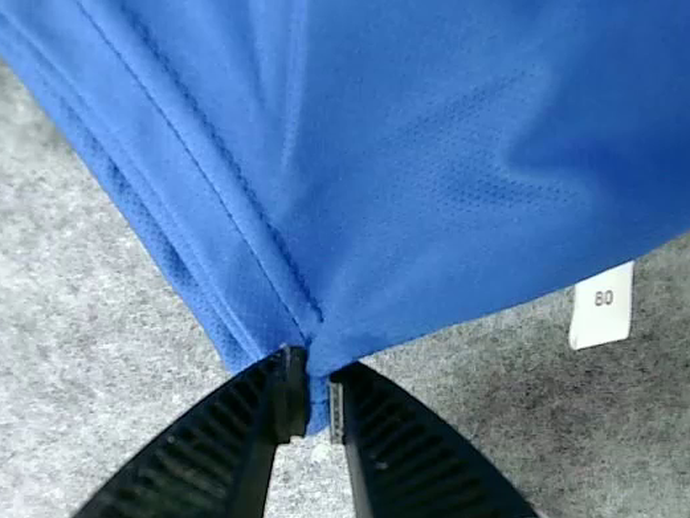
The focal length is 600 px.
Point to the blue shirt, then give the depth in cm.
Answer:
(458, 131), 12.8 cm

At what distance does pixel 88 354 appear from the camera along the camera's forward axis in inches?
6.34

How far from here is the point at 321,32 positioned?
4.67 inches

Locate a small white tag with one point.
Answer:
(603, 305)

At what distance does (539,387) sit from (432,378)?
30mm

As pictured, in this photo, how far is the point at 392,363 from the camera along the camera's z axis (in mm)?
164

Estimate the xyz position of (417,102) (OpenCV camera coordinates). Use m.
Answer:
(0.015, -0.033, 0.126)

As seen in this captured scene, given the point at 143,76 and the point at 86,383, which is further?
the point at 86,383

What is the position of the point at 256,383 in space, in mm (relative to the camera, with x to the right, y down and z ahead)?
(-17, 24, 118)

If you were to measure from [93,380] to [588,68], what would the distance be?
0.476ft

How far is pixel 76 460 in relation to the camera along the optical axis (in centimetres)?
18.0

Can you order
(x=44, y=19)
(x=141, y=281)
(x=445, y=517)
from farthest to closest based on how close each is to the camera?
(x=141, y=281) → (x=44, y=19) → (x=445, y=517)

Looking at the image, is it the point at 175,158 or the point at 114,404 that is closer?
the point at 175,158

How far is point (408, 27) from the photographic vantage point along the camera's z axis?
4.71 inches

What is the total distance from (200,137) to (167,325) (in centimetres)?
5.5

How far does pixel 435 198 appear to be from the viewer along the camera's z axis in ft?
0.434

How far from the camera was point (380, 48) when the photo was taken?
12.1 centimetres

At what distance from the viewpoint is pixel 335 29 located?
119 mm

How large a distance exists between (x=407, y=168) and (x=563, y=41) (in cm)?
3.9
